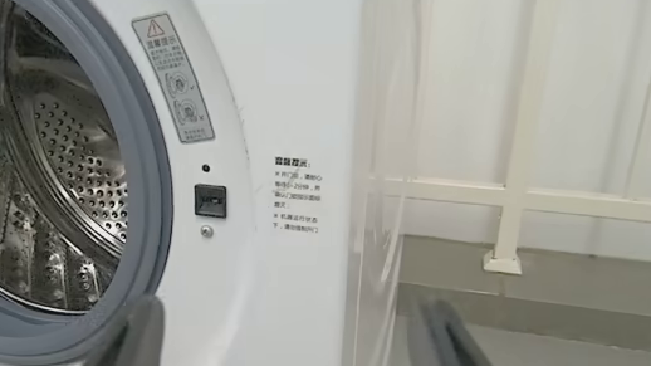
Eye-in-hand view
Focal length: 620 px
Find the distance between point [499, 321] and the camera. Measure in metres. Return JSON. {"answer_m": 1.30}
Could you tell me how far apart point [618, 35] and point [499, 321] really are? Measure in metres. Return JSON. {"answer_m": 0.64}
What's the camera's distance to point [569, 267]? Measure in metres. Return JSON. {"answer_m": 1.43}
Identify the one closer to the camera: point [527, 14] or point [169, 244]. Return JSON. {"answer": "point [169, 244]"}
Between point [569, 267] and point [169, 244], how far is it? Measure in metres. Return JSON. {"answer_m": 1.19}
